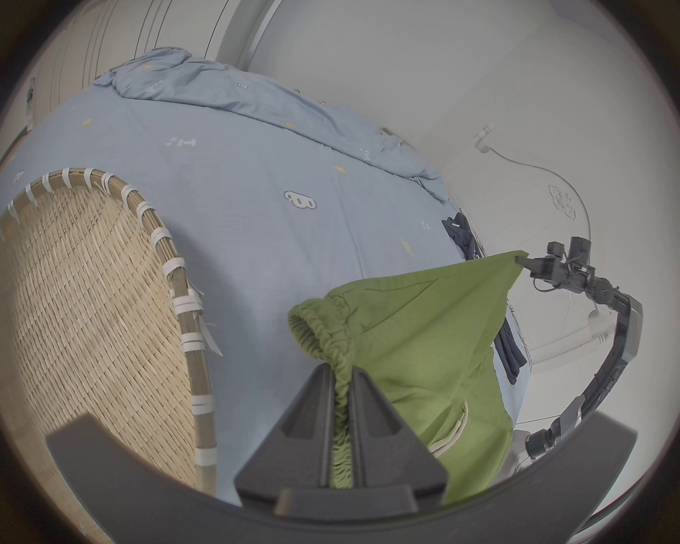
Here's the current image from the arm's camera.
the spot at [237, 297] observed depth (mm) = 155
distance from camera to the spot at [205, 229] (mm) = 165
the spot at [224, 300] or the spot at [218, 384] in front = spot at [218, 384]
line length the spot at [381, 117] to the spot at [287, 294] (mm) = 1691
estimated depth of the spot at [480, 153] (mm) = 900
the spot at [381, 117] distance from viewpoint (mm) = 1209
